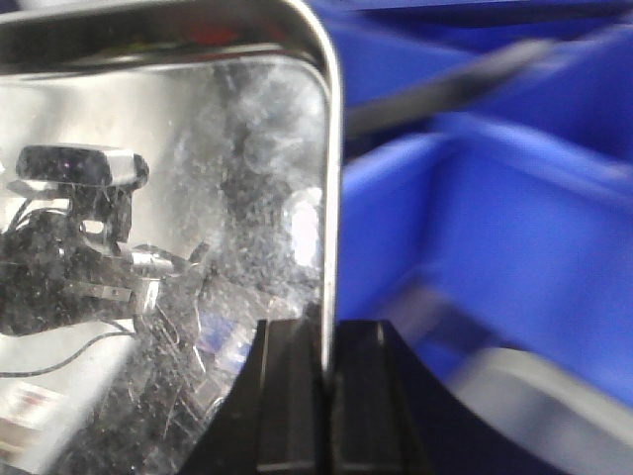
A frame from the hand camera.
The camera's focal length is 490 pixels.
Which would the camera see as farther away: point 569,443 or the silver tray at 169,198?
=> Looking at point 569,443 and the silver tray at 169,198, the one further back is point 569,443.
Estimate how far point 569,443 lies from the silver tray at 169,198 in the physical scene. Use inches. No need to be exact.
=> Measured point to point, the silver tray at 169,198 and point 569,443 are 13 inches apart.
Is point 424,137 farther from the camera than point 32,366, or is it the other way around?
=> Of point 424,137 and point 32,366, the one sitting further away is point 424,137.
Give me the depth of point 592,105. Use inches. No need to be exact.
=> From the lens, point 592,105 is about 23 inches away.
